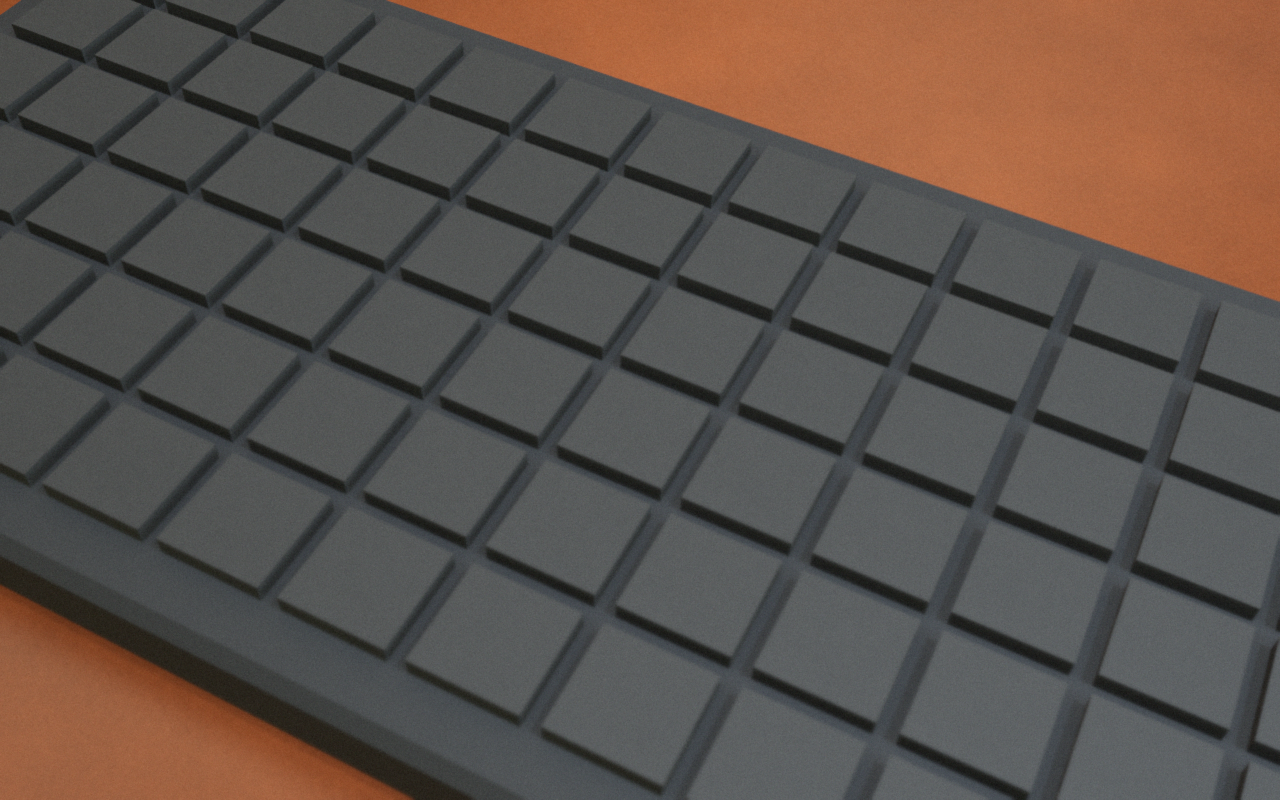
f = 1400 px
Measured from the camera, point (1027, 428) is 20.1 cm away.
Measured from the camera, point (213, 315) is 21.1 cm away.
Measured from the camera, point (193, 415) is 19.5 cm away.
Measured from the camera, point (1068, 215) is 25.2 cm away.
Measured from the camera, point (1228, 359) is 20.7 cm away.
